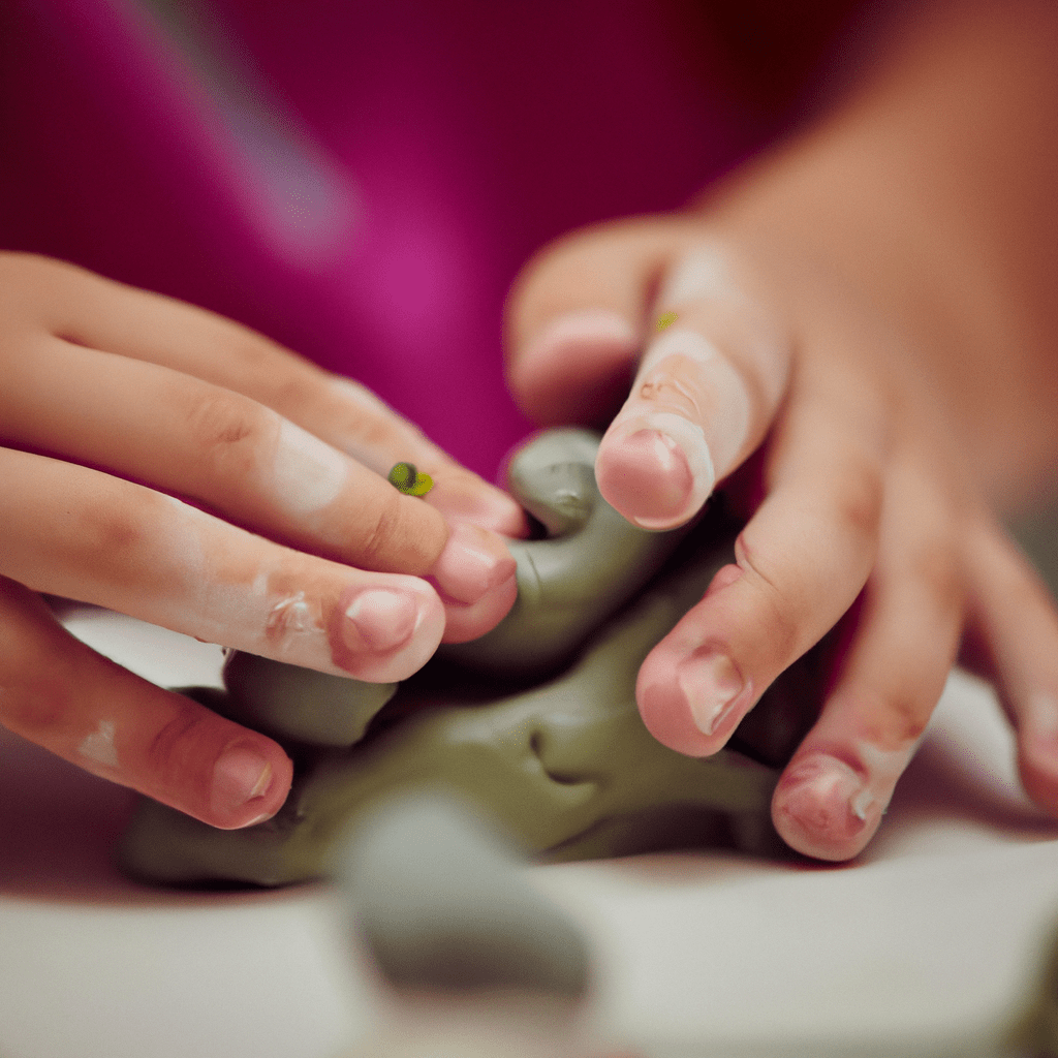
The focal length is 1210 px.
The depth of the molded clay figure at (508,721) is 13.3 centimetres.
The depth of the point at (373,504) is 13.1 centimetres.
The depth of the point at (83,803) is 14.5 centimetres.
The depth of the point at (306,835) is 13.0 centimetres.
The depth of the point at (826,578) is 14.0 centimetres.
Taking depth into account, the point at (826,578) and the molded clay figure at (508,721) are 4.0 centimetres apart.
